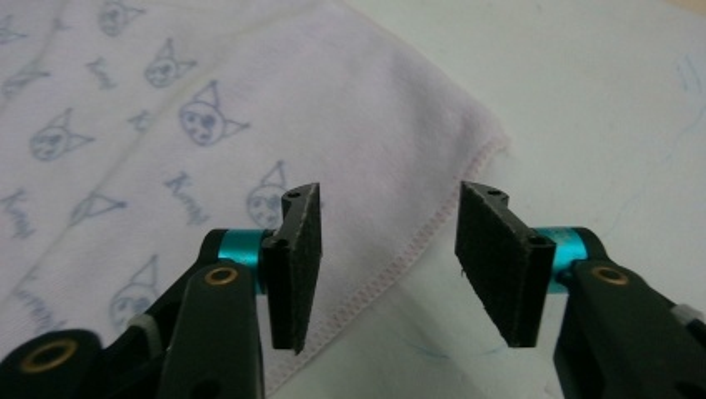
depth from camera for the towel near [167, 125]
(Unit: inches) Round it. Tell me briefly.
Estimated at 6 in.

the camera and pixel [37, 195] less than 10 in apart?
yep

From where the camera stands, is pixel [625, 130] or pixel [445, 290] closer? Tell me briefly.
That would be pixel [445, 290].

